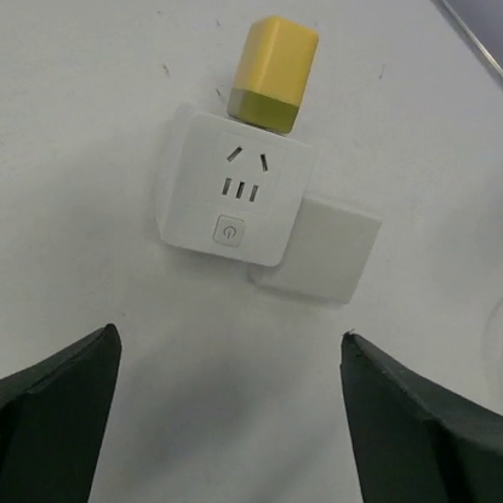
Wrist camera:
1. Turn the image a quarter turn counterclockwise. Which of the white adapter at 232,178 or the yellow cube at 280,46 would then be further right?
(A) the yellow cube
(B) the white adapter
B
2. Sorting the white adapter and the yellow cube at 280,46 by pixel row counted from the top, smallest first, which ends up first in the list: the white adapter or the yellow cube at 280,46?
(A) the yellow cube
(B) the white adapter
A
